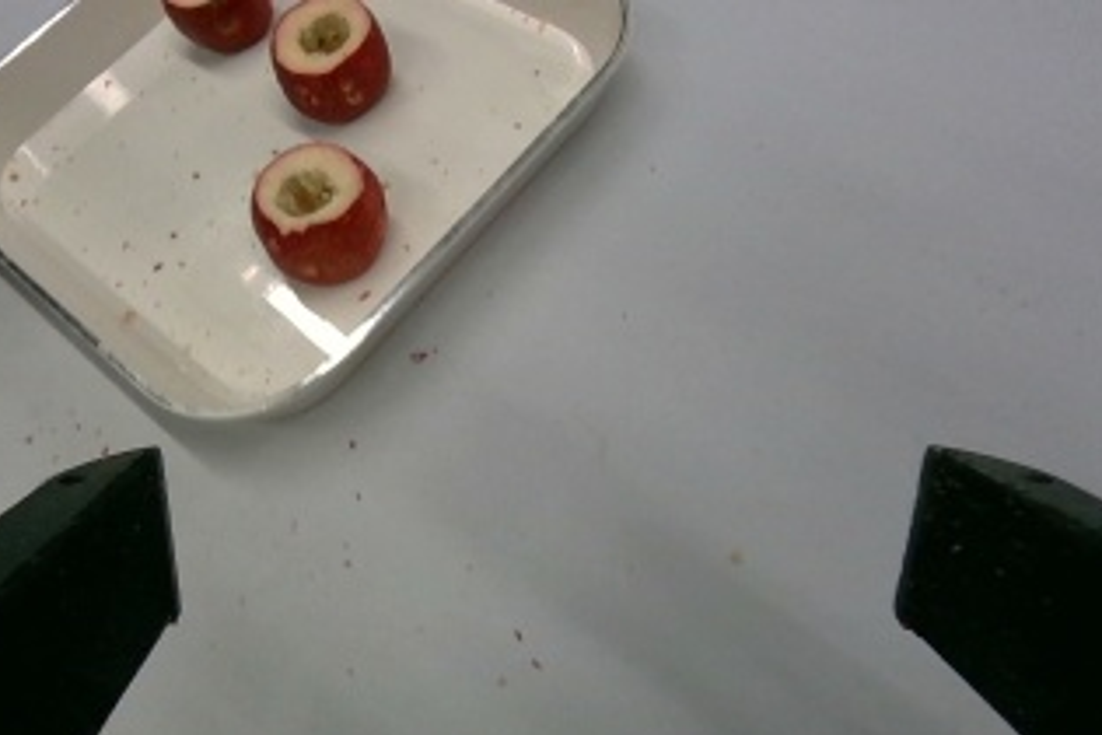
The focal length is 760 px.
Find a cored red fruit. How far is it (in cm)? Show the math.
Location: (320, 204)
Opposite edges: (320, 145), (320, 281)
Span in the image = 281 − 145 = 136 px
True span ≈ 3.1 cm
Depth = focal length × true span / span in the image = 760 × 3.1 / 136 = 17.3 cm
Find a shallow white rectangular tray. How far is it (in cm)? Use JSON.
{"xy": [103, 148], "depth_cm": 21.6}
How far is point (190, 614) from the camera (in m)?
0.159
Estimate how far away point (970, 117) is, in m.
0.174
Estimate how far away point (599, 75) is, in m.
0.173
